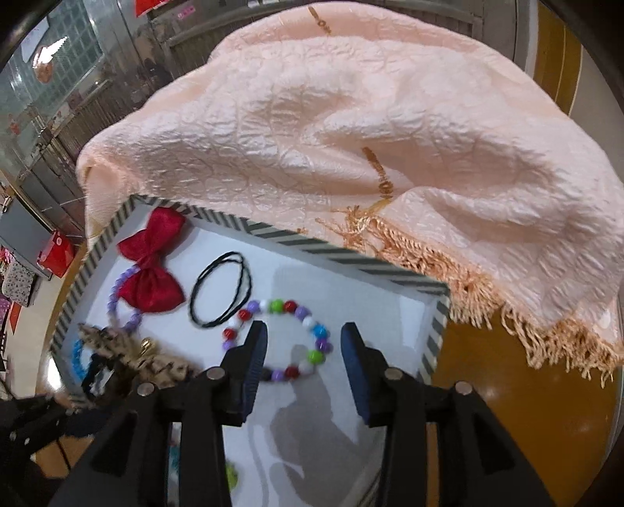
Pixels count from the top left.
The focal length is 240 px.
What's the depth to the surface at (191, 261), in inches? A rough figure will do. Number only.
8
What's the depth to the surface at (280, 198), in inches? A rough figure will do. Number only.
9
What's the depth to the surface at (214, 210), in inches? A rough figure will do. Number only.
7
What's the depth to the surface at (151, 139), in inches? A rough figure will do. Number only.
7
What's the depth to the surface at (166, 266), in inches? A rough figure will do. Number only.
8
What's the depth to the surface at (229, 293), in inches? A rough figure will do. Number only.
7
